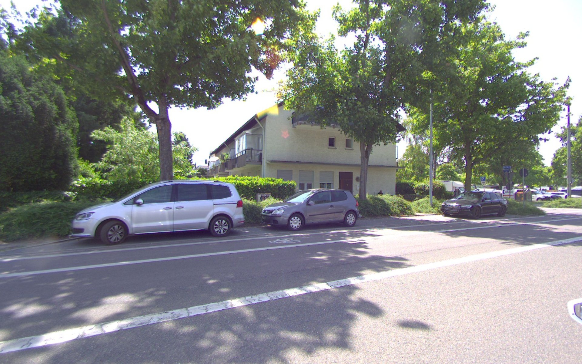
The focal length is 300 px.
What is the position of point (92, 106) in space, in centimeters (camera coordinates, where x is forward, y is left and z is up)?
(2402, 1618, 603)

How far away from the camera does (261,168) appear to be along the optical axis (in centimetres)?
2257

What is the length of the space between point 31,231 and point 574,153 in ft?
141

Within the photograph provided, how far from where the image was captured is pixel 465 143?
21.4m

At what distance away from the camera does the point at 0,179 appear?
11497 millimetres

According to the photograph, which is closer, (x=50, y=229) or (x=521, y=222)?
(x=50, y=229)

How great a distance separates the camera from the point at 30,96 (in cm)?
1187

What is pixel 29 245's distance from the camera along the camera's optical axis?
742cm

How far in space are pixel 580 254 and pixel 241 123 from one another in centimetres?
2318

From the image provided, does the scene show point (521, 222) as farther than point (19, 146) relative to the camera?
Yes

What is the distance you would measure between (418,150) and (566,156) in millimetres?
14584

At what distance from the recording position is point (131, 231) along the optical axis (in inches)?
320

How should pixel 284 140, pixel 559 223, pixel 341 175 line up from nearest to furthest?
pixel 559 223, pixel 284 140, pixel 341 175

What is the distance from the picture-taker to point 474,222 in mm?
13199

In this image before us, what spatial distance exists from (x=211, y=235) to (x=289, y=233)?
2.52m

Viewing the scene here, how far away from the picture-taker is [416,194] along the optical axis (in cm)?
2365

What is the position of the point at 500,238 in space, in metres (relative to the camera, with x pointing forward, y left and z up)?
(8.56, -5.95, -1.49)

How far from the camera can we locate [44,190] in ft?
39.8

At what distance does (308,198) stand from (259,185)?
260 inches

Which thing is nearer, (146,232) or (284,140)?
(146,232)

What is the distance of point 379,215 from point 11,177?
52.6ft

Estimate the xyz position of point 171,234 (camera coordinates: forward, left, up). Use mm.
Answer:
(9189, 3755, -1491)

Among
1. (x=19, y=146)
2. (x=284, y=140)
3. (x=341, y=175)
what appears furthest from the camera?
(x=341, y=175)
